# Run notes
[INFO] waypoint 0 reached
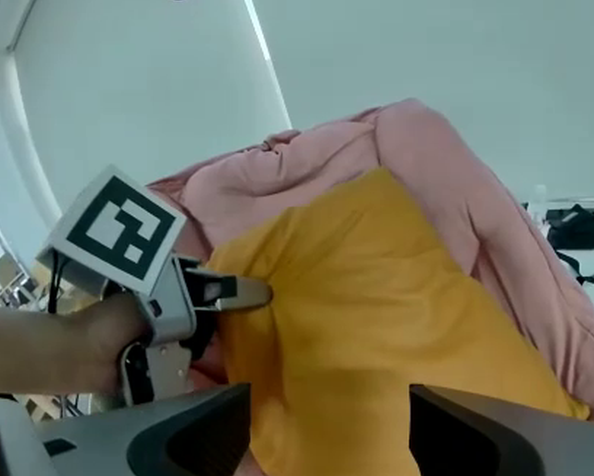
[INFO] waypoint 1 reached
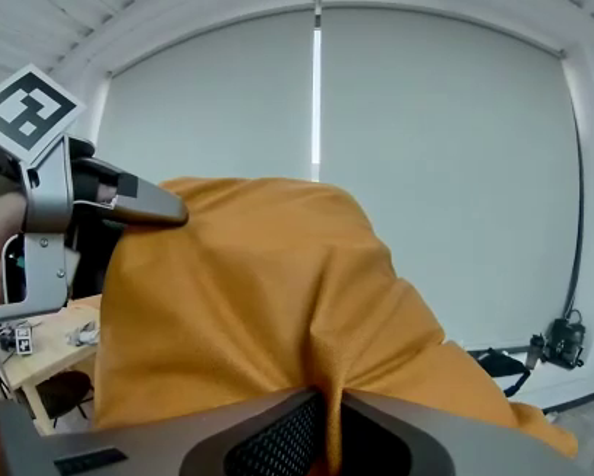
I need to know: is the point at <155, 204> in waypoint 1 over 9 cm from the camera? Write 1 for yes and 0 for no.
1

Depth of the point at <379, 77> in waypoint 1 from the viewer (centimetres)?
The point at <379, 77> in waypoint 1 has a depth from the camera of 100.4 cm.

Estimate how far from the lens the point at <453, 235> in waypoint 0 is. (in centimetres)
The estimated depth of the point at <453, 235> in waypoint 0 from the camera is 29.6 cm.

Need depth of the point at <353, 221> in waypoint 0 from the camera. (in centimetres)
The point at <353, 221> in waypoint 0 has a depth from the camera of 24.4 cm.

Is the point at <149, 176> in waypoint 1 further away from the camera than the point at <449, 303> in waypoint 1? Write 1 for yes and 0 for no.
1

